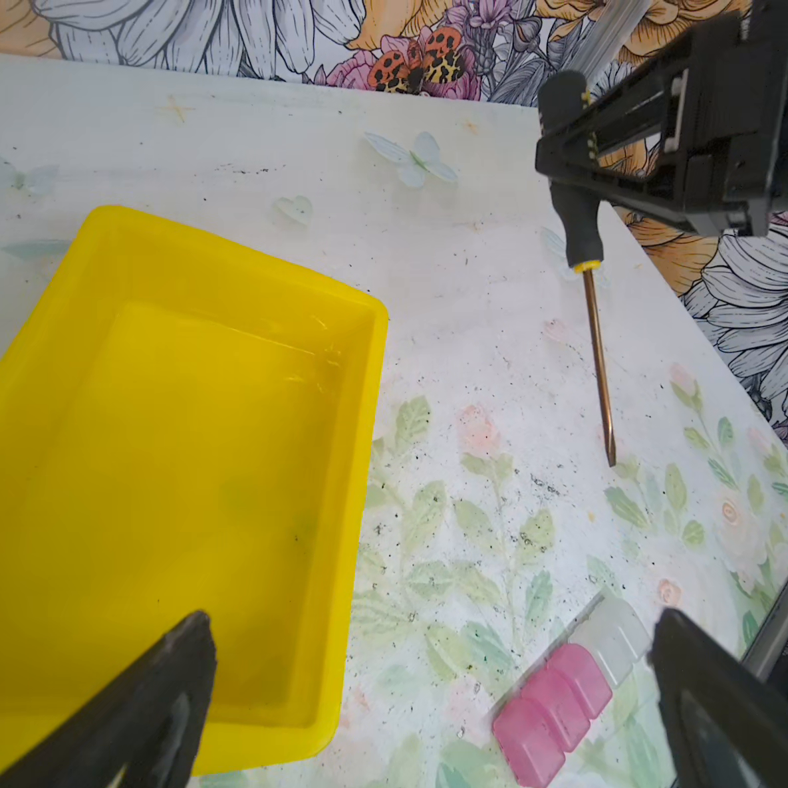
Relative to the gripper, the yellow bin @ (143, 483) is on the left.
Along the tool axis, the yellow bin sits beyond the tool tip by 14.4 cm.
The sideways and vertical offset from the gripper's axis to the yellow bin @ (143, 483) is 17.1 cm to the left and 7.4 cm down.
